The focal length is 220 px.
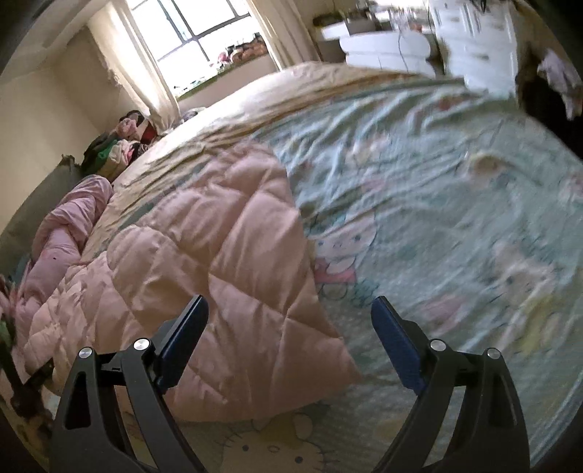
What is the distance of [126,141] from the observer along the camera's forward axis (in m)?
1.54

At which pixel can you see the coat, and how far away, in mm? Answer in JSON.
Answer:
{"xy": [204, 262], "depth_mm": 162}

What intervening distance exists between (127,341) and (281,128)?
48.3 cm

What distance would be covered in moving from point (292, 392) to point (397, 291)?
0.12m

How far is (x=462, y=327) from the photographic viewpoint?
0.12 meters

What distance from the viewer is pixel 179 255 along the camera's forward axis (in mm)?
168

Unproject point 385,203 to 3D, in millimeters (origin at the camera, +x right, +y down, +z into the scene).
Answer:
(103, -38, 225)

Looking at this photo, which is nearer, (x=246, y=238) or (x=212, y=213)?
(x=246, y=238)

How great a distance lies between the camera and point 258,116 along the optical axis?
2.005ft

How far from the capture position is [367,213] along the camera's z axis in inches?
8.93

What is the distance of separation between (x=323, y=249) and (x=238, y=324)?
0.13 metres

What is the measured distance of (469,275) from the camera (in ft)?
0.46

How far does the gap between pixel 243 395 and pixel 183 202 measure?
191 millimetres

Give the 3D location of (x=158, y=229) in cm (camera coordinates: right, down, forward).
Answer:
(-13.6, -1.0, 20.3)

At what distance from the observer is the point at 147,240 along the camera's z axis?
0.20 meters

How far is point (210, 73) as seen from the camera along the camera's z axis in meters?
2.06

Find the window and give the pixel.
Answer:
[197,38]

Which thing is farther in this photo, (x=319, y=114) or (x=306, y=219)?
(x=319, y=114)

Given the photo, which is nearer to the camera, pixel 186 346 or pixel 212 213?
pixel 186 346
